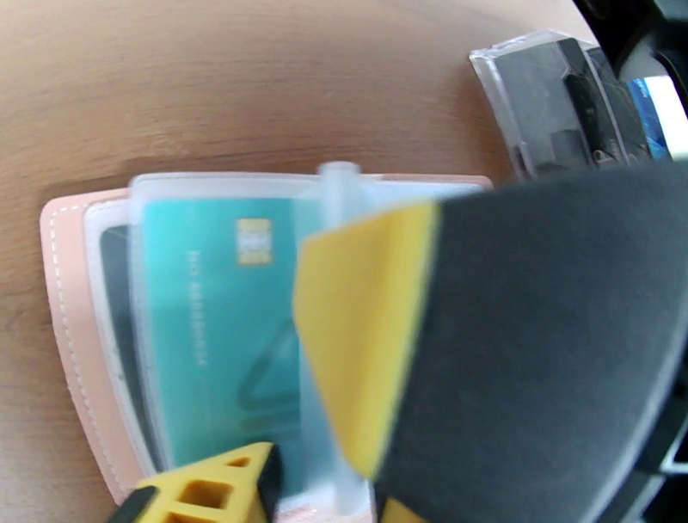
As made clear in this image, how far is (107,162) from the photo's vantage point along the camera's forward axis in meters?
0.077

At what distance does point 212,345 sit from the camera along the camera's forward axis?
77 millimetres

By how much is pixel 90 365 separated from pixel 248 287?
0.045 m

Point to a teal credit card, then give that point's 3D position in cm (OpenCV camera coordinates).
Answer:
(215, 328), at (-2.5, 1.2, 7.7)

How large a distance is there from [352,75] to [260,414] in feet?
0.355

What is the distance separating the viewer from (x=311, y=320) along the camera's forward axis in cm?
6.1

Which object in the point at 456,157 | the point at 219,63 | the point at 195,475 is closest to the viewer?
the point at 195,475

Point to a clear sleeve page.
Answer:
(340, 197)

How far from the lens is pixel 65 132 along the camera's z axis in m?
0.071

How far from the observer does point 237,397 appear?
0.080 m

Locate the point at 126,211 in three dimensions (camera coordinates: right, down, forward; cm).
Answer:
(-4.9, -1.5, 7.7)

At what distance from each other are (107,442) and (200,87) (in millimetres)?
99

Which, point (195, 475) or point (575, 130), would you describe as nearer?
point (195, 475)

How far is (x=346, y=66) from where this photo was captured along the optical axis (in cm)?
11.0

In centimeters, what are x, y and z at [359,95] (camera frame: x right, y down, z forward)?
(1.1, -5.9, 11.1)

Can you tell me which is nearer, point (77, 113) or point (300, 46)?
point (77, 113)

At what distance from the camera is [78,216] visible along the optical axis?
7.2 cm

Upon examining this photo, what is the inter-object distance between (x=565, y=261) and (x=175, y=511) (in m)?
0.069

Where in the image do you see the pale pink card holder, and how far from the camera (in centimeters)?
[69, 328], 7.0 centimeters

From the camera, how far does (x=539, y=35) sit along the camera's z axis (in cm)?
12.1
